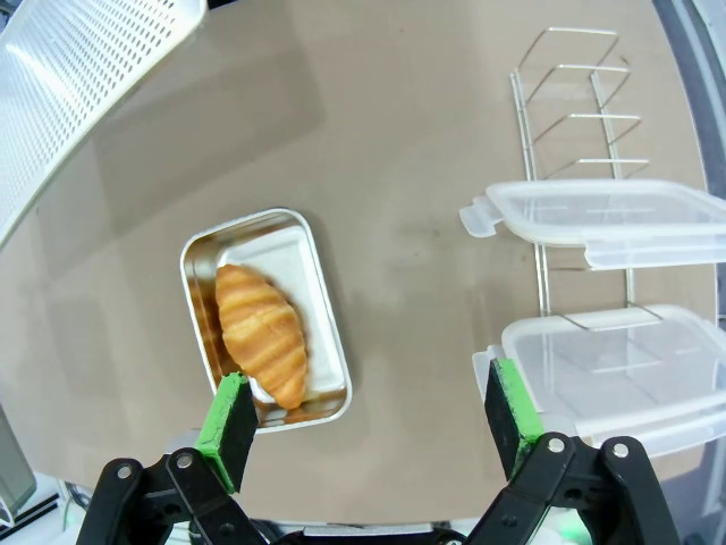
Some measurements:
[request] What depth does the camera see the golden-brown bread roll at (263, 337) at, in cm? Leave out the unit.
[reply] 34.7
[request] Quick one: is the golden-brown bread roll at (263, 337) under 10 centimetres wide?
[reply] Yes.
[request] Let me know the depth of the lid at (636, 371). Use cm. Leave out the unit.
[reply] 24.6
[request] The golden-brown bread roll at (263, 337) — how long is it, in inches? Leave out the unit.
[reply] 4.7
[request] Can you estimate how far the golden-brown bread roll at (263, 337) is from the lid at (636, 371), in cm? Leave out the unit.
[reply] 30.1
